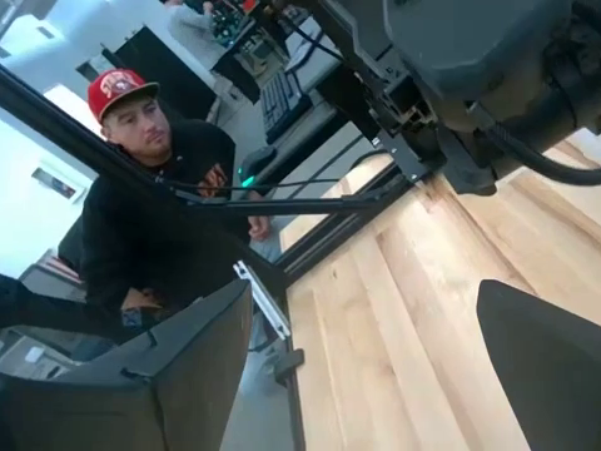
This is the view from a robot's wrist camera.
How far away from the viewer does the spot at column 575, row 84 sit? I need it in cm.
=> 18.9 cm from the camera.
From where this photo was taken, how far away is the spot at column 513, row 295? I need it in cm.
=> Somewhere near 9.0 cm.
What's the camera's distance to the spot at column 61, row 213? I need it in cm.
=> Maybe 417.7 cm.
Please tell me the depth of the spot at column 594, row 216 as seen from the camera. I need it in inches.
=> 16.1 in, roughly.
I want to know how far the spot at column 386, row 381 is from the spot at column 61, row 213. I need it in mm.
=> 4452 mm
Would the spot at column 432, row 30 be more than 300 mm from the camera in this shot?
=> No
